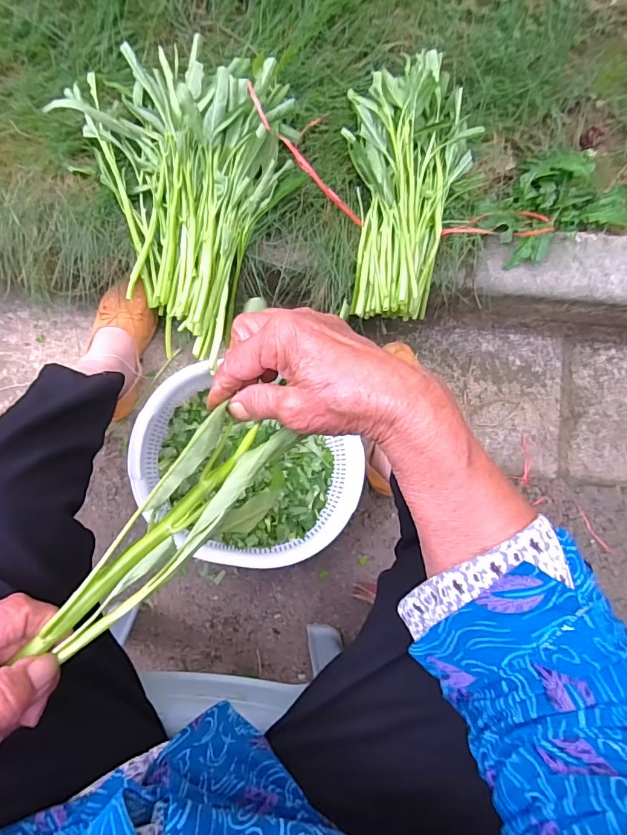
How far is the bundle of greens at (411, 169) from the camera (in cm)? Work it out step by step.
Edge pixels: (408, 56), (422, 317)
Physical size ≈ 34.4 cm
Size in pixels = √((422 - 408)² + (317 - 56)²) = 261 px
Focal length ≈ 470 px
Depth = focal length · physical size / size in pixels = 470 · 34.4 / 261 = 61.9 cm
